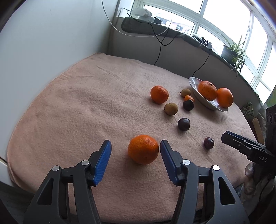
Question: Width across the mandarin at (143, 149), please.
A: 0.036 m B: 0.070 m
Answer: A

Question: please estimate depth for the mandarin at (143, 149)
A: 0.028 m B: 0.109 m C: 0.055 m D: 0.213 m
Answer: B

